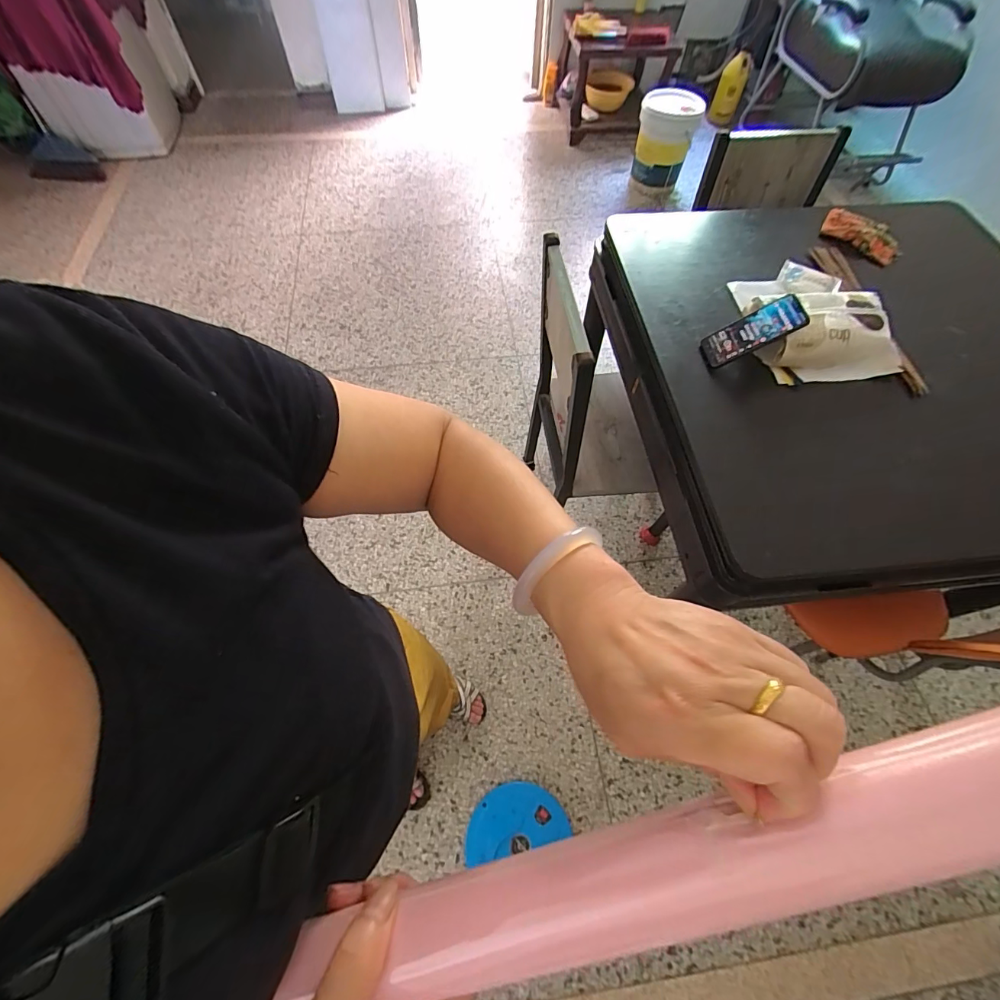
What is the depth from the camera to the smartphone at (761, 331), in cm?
79.5
